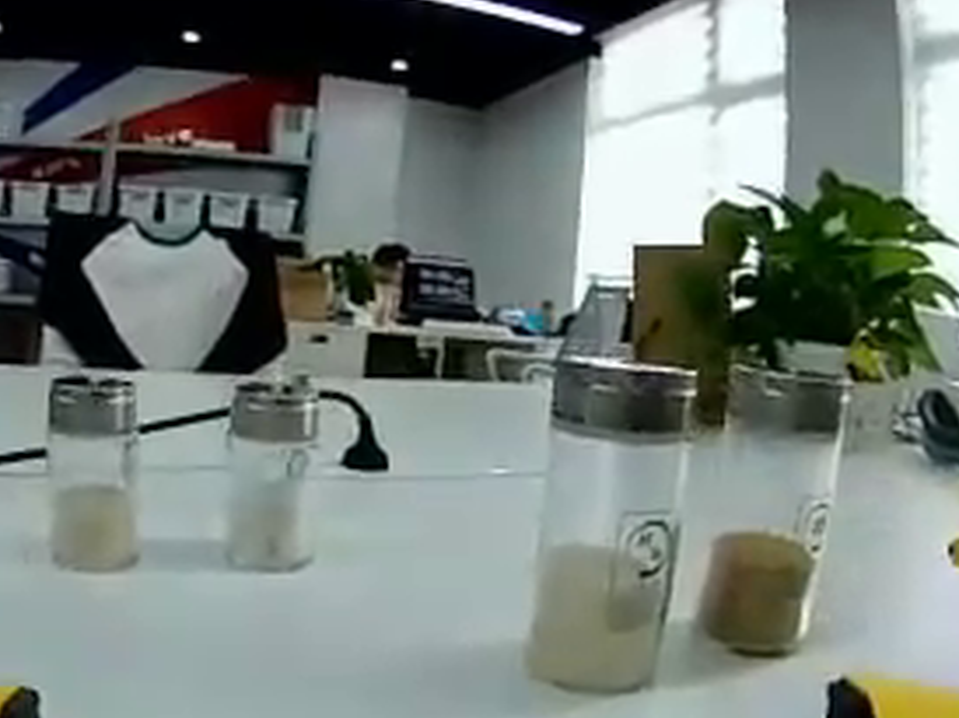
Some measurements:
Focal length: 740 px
Would a hand coming straight in from the left edge of the frame pass the seasoning bottle located at <785, 415>'s horizontal position before reaching the jar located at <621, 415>'s?
no
Going to the seasoning bottle located at <785, 415> after the jar, would the gripper head left or right?
right
